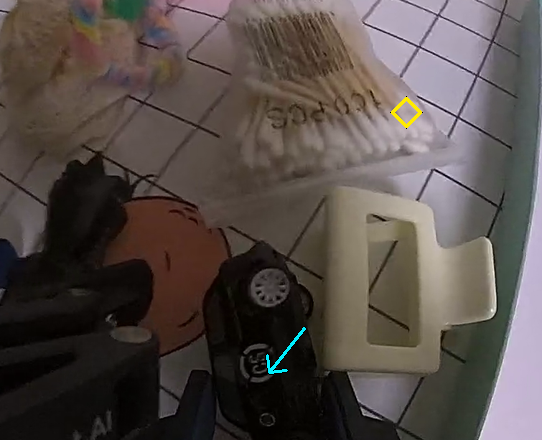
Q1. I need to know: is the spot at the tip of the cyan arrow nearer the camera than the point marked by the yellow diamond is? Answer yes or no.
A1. Yes.

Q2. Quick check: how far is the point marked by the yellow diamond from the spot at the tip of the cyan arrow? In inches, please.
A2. 4.0 inches.

